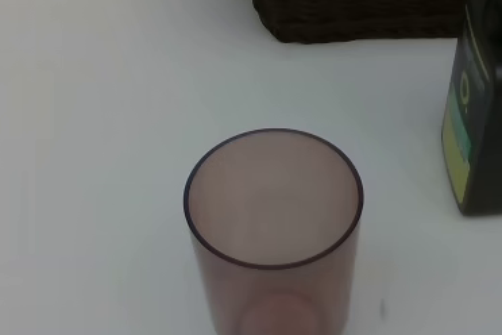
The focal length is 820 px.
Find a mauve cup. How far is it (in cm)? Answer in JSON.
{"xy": [273, 196], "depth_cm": 36.2}
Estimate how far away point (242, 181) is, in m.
0.352
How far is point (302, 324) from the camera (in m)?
0.356
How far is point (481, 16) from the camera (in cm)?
36.9
